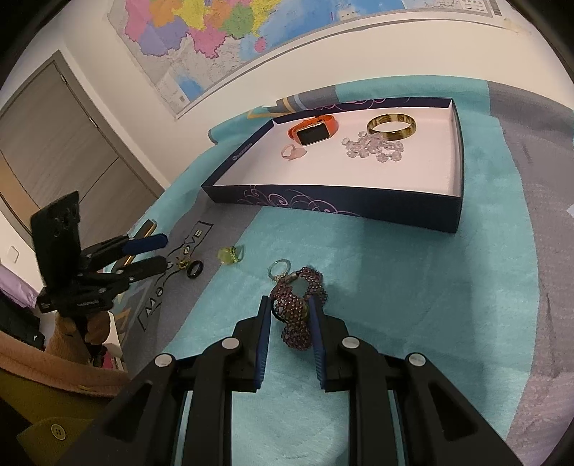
farther one between the orange watch at (x=313, y=132) and the dark blue box at (x=337, y=206): the orange watch
camera depth of point (x=200, y=339): 6.3 in
depth to point (x=278, y=76): 13.4 in
point (x=238, y=264) depth from viewpoint: 7.7 in
point (x=133, y=215) depth: 45.4 in
the dark blue box at (x=337, y=206) to the orange watch at (x=313, y=132) straight line: 5.9 in
point (x=337, y=373) compared to point (x=366, y=243), nearer: point (x=337, y=373)
point (x=292, y=295) camera distance: 4.9 in
